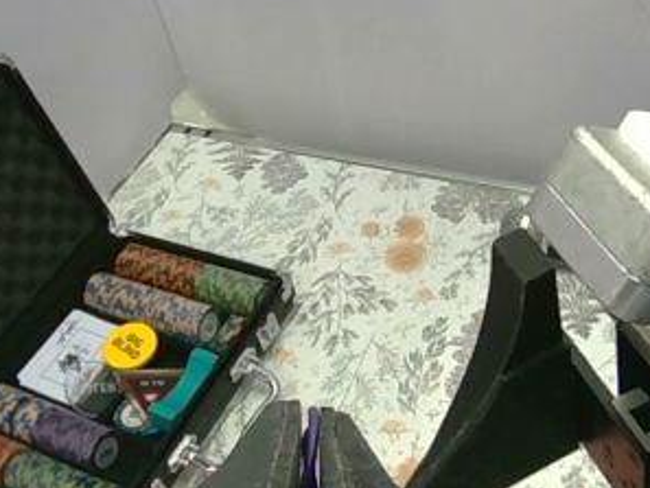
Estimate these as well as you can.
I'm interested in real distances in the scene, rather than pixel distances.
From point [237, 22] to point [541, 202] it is 80.7 cm.
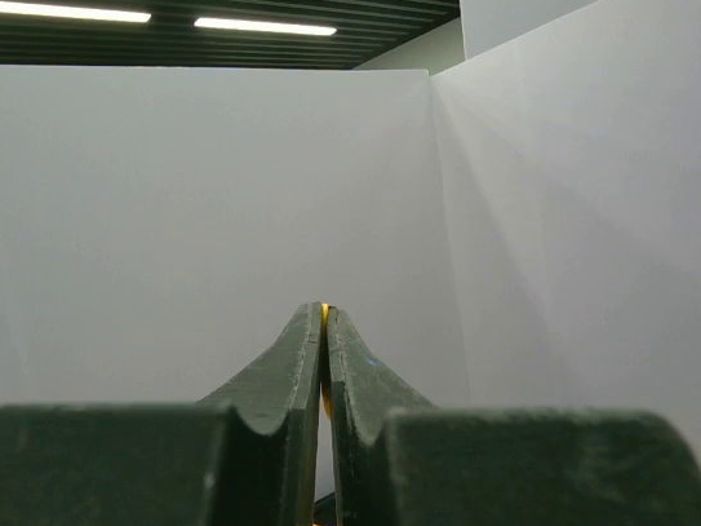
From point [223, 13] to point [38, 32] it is 120.3 cm.
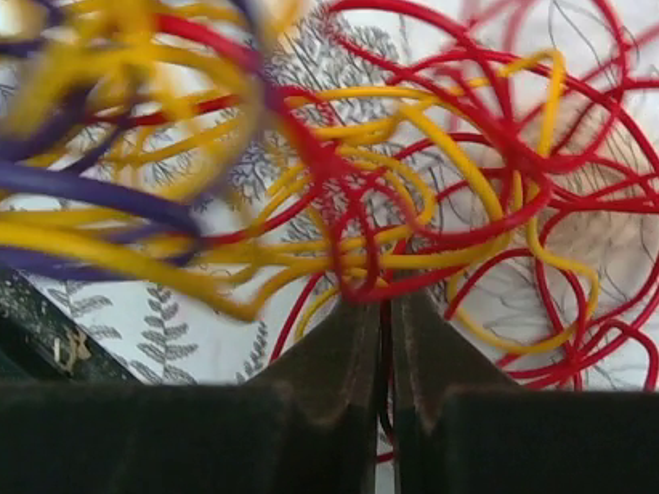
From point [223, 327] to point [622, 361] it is 10.2 cm.
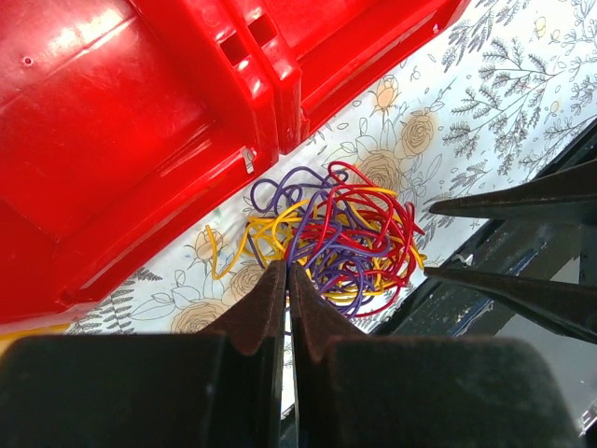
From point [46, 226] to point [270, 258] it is 11.9 cm.
